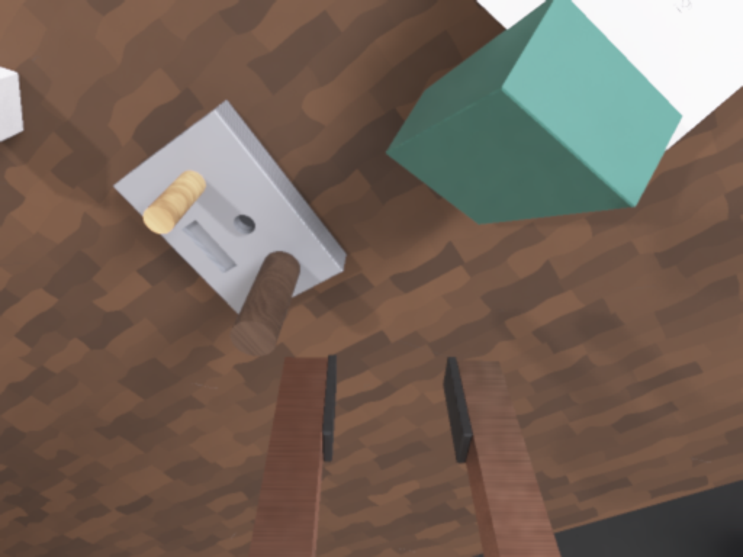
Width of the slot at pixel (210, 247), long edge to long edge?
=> 1.0 cm
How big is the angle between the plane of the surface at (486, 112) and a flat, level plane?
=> 51 deg
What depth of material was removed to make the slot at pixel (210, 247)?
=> 0.4 cm
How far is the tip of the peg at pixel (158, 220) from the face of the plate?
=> 3.6 cm
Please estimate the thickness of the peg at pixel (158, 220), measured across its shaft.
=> 1.2 cm
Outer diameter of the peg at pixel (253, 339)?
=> 1.9 cm
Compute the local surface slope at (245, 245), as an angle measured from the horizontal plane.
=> 0 deg
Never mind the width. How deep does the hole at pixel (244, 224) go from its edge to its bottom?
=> 0.8 cm
